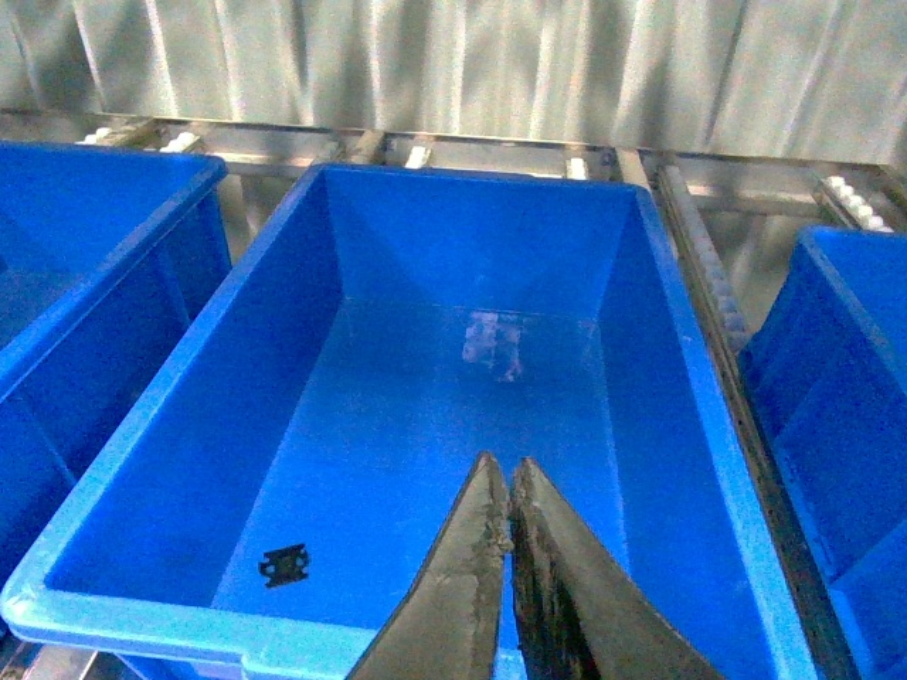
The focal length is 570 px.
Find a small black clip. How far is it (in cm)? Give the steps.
Position in the image: (285, 564)
Endpoints: (259, 573), (310, 559)
Apparent size = sqrt((310 - 259)^2 + (573 - 559)^2) = 53 px
Actual size: about 3.8 cm
Distance from the camera = focal length * actual size / apparent size = 570 * 3.8 / 53 = 40.9 cm
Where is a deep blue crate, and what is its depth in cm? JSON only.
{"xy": [172, 427], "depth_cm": 34.9}
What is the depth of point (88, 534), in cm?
27.3
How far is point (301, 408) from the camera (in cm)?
56.8
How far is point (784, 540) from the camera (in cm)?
43.6
